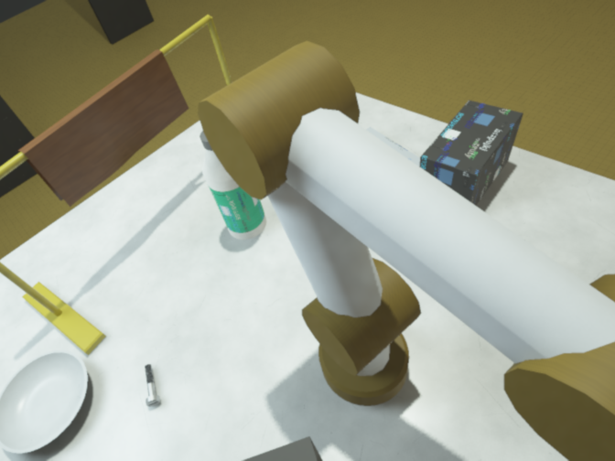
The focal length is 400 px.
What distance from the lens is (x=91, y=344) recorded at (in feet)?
1.559

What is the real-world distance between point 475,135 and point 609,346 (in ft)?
1.237

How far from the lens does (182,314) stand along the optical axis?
49.9 centimetres

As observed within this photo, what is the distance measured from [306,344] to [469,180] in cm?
26.7

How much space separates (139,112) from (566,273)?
0.483 meters

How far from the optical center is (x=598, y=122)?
154.7 cm

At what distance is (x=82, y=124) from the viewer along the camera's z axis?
1.457 feet

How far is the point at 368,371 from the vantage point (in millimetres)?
382

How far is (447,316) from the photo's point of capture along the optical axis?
0.455m

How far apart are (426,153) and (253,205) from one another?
224 mm

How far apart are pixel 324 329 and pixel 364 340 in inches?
1.25

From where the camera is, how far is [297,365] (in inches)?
17.32

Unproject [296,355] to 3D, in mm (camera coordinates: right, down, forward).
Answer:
(-13, 139, 447)

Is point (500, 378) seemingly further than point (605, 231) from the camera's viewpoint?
No

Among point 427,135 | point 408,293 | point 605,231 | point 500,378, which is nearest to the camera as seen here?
point 408,293

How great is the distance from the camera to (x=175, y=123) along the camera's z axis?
195.9 cm

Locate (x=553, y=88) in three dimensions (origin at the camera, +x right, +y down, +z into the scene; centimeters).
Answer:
(97.6, -56.9, 170.4)

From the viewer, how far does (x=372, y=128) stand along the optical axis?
65.8 cm

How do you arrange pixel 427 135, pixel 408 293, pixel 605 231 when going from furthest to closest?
pixel 427 135, pixel 605 231, pixel 408 293

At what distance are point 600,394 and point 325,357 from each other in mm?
263

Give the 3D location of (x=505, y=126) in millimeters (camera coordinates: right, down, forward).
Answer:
(241, -127, 516)

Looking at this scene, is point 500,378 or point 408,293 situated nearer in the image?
point 408,293
